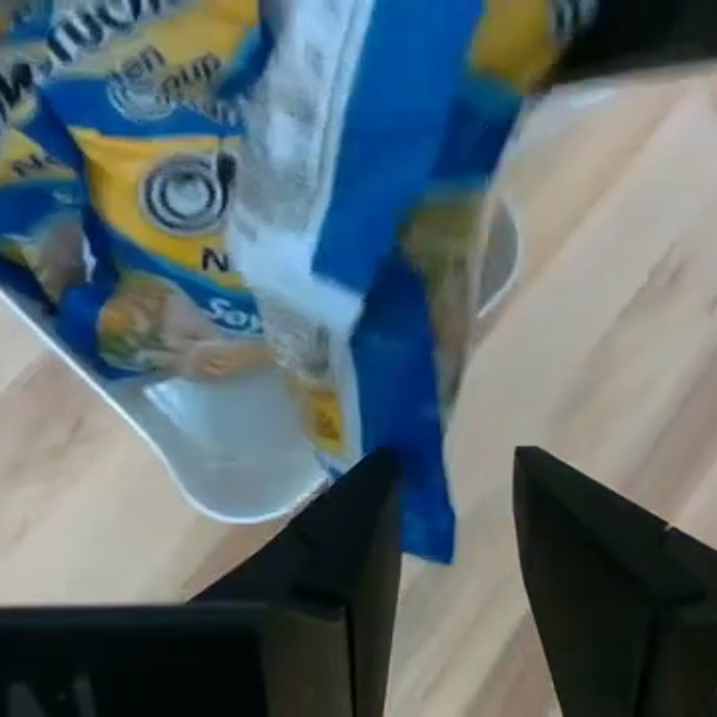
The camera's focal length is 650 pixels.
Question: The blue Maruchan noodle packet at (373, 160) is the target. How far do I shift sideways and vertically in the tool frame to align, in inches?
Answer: left by 0.5 inches, then up by 2.0 inches

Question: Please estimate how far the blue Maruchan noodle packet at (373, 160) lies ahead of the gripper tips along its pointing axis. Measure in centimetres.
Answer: 0.7 centimetres

